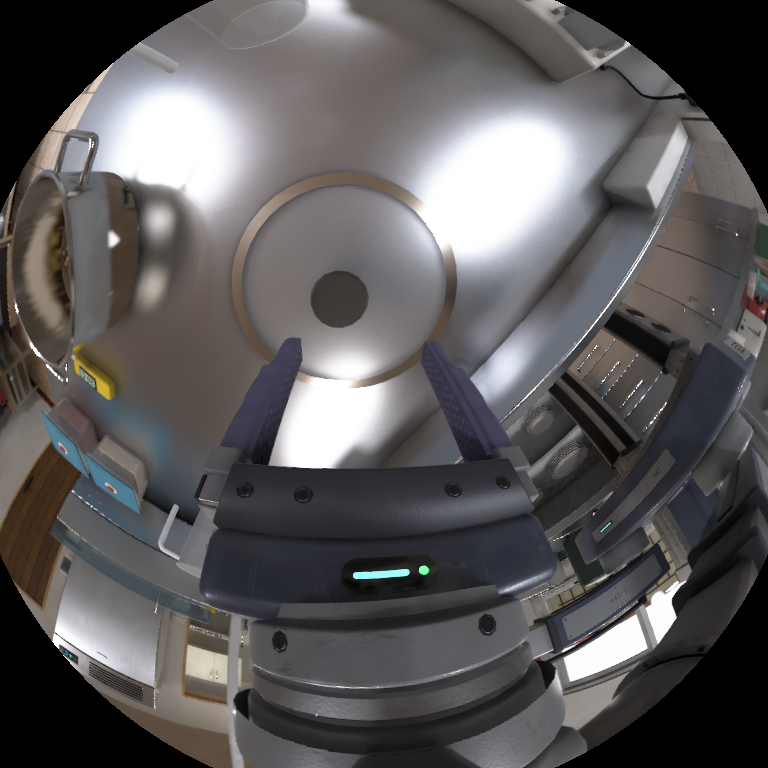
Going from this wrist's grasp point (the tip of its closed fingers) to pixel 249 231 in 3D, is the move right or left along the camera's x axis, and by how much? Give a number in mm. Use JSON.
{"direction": "left", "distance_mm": 100}

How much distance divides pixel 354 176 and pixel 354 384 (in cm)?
19.7

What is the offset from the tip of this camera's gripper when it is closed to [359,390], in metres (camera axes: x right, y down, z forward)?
(-0.012, 0.030, 0.106)

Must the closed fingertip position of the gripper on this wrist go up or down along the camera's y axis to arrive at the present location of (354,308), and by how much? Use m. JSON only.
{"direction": "up", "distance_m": 0.031}

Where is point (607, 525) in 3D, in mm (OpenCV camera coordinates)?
(437, 277, 301)

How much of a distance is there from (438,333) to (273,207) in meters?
0.190

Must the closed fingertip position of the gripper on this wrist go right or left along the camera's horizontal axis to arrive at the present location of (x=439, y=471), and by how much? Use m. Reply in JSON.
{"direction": "right", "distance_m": 0.029}

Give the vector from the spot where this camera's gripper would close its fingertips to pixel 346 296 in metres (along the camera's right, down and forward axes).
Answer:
(-0.012, -0.039, 0.004)

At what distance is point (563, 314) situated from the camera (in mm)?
194

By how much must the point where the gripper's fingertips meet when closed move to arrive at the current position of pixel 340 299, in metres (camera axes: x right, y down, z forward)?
(-0.017, -0.037, 0.004)

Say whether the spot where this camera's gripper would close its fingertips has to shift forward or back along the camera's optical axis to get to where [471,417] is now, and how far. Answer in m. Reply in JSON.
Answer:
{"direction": "back", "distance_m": 0.065}

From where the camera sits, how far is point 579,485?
126.6cm

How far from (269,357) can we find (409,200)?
0.194 meters

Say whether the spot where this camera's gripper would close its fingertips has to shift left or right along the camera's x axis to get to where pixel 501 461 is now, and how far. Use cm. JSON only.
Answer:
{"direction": "right", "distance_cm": 4.9}

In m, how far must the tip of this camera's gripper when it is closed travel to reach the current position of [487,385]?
0.146

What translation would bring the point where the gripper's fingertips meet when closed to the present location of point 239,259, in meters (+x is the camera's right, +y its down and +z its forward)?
(-0.112, -0.086, 0.012)

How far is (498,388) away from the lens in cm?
23.1

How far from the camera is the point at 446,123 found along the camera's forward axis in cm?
13.0

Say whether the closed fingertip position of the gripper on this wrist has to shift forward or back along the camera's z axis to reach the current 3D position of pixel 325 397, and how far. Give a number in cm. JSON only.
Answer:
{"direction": "forward", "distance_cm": 10.6}

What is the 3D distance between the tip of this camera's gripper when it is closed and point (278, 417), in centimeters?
7.7
